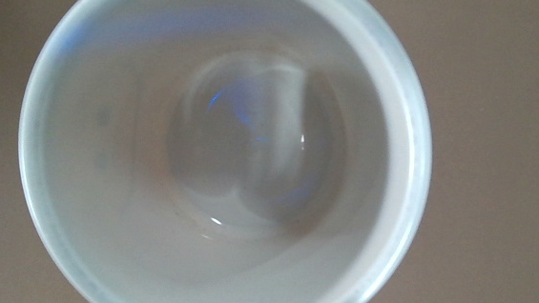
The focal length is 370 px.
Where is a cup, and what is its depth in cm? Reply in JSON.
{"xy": [226, 140], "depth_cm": 17.1}
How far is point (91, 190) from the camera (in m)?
0.102
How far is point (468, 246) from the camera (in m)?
0.238
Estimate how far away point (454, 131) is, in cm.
22.6
